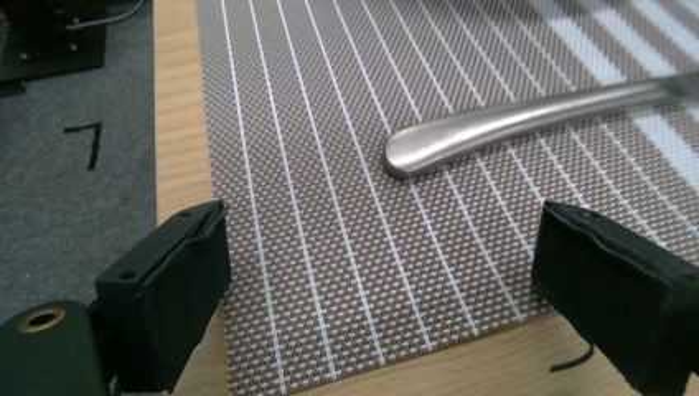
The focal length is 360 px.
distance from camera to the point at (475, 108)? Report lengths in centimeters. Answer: 13.6
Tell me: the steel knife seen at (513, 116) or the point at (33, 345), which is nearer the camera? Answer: point at (33, 345)
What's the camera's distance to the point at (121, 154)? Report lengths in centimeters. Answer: 92.4
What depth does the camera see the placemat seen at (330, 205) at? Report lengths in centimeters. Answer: 11.5
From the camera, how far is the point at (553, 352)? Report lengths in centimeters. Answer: 9.4
